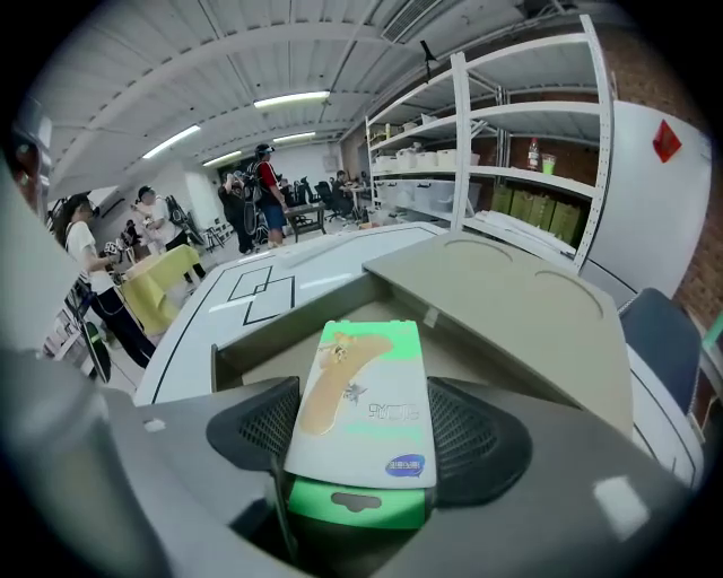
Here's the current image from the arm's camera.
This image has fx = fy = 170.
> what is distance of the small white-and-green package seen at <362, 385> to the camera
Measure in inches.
3.4 in
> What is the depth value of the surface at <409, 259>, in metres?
0.184 m
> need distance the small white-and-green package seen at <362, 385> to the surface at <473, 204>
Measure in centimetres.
203.7 cm
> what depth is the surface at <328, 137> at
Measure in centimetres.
442.3 cm
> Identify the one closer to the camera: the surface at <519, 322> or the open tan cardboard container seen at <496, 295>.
the surface at <519, 322>
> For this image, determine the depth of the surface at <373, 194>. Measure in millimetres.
2835 mm
